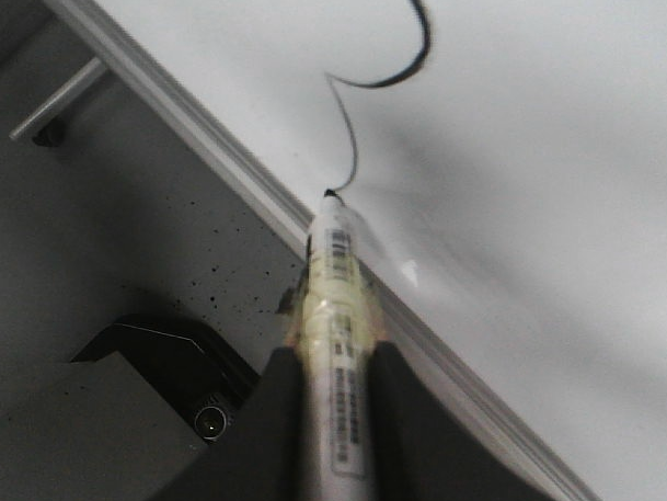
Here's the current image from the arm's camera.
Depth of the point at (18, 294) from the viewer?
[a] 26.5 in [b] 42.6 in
[b] 42.6 in
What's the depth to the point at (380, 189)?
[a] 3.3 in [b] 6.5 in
[b] 6.5 in
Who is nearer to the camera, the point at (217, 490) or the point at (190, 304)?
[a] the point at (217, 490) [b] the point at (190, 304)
[a] the point at (217, 490)
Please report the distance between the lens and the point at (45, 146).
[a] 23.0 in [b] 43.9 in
[b] 43.9 in
